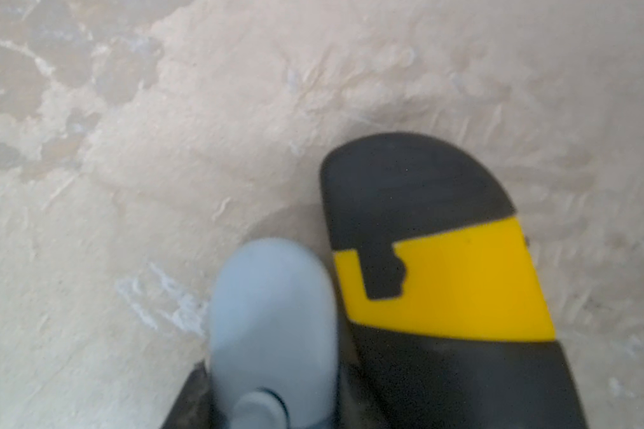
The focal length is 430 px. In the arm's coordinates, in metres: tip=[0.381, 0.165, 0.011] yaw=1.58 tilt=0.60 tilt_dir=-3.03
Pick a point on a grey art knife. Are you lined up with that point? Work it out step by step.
Grey art knife: at (270, 302)
Spot straight below the gripper: (274, 402)
Offset right in the image ≈ -0.001 m
Offset up in the image ≈ 0.022 m
Image right, in the arm's axes = (cos(yaw), sin(yaw)) = (cos(1.58), sin(1.58)) = (-0.009, 1.000)
Image up, in the arm's axes = (-sin(yaw), cos(yaw)) = (-1.000, -0.009)
Move = offset right × image right + offset up × image up = -0.001 × (-0.009, 1.000) + 0.022 × (-1.000, -0.009) = (-0.022, -0.001) m
Goal = tip + move = (0.381, 0.165) + (-0.022, -0.001) = (0.359, 0.164) m
Distance to move = √((-0.022)² + (-0.001)²) = 0.022 m
Lined up (within 0.02 m)? 0.022 ≥ 0.02, so no
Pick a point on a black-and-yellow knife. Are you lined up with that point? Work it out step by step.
Black-and-yellow knife: at (442, 281)
Spot straight below the gripper: (274, 402)
Offset right in the image ≈ 0.033 m
Offset up in the image ≈ 0.027 m
Image right, in the arm's axes = (cos(yaw), sin(yaw)) = (cos(1.58), sin(1.58)) = (-0.009, 1.000)
Image up, in the arm's axes = (-sin(yaw), cos(yaw)) = (-1.000, -0.009)
Move = offset right × image right + offset up × image up = 0.033 × (-0.009, 1.000) + 0.027 × (-1.000, -0.009) = (-0.027, 0.033) m
Goal = tip + move = (0.381, 0.165) + (-0.027, 0.033) = (0.354, 0.198) m
Distance to move = √((-0.027)² + 0.033²) = 0.043 m
Lined up (within 0.02 m)? 0.043 ≥ 0.02, so no
